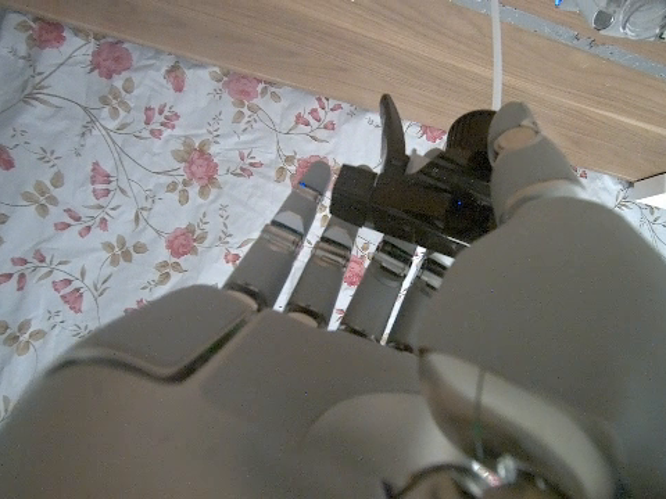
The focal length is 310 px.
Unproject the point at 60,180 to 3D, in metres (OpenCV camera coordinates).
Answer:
(-0.426, -0.100, 0.572)

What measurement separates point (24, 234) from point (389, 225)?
0.653 meters

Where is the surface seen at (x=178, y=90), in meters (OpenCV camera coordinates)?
(-0.264, -0.257, 0.601)

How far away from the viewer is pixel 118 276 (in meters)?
0.575

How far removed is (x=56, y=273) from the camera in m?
0.565

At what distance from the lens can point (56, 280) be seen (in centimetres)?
56.4

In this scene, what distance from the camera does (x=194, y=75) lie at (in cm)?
60.5

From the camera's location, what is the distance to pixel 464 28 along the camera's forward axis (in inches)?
15.29

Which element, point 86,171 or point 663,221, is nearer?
point 86,171

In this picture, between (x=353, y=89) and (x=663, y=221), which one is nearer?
(x=353, y=89)

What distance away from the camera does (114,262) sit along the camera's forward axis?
576 millimetres

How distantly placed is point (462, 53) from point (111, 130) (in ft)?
1.892

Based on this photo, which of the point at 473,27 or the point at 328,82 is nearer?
the point at 473,27

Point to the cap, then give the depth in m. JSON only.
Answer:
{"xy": [415, 201], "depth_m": 0.124}

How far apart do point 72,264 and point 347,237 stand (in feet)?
1.964

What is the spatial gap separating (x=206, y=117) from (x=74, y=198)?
240 millimetres

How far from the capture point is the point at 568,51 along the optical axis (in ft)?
1.237

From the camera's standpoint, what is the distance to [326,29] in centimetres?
45.0
